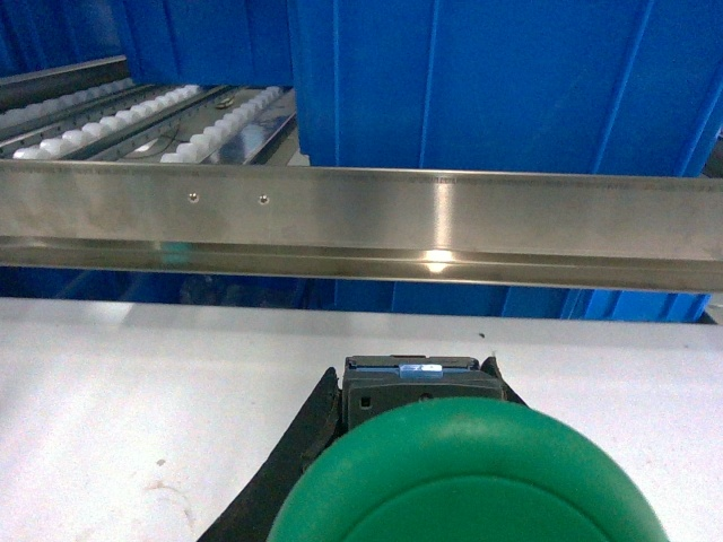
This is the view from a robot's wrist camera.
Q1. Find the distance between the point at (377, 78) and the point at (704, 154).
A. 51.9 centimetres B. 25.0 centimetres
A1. B

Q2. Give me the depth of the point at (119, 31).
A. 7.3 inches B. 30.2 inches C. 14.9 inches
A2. B

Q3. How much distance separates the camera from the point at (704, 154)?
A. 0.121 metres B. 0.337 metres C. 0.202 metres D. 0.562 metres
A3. B

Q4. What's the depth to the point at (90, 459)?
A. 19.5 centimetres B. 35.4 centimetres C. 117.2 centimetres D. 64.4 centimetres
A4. B

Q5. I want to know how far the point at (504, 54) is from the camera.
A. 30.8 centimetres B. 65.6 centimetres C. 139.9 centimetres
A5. A

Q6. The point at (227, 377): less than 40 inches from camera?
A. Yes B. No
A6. A

